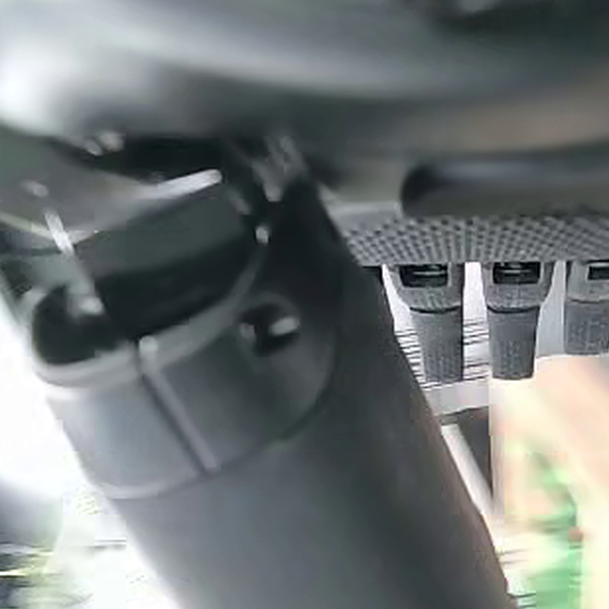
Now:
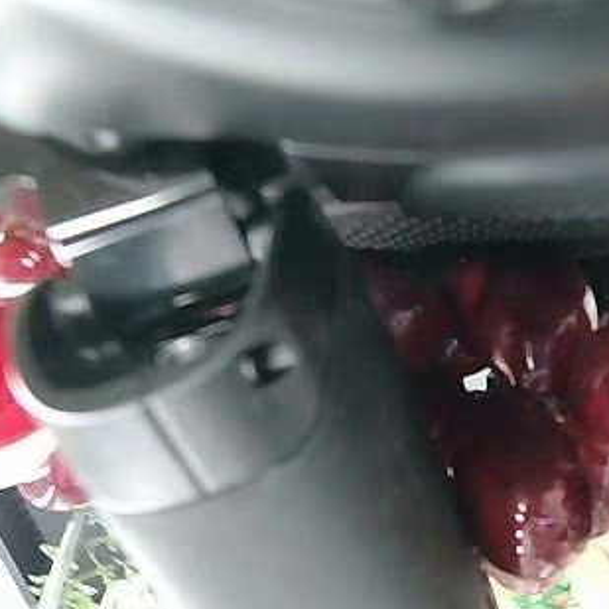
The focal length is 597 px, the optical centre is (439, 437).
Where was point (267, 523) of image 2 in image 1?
moved
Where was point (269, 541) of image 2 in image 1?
moved
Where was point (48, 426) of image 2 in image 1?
moved
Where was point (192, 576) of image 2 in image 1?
on the gripper
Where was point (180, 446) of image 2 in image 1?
moved
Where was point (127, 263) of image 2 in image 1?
moved
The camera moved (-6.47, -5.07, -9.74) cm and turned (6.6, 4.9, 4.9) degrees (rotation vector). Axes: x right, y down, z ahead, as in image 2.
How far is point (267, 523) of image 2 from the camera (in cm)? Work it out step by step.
In image 1: it moved, so can't triangulate
Depth by eye ≈ 5.8 cm
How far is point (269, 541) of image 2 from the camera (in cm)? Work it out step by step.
In image 1: it moved, so can't triangulate
Depth by eye ≈ 6.0 cm
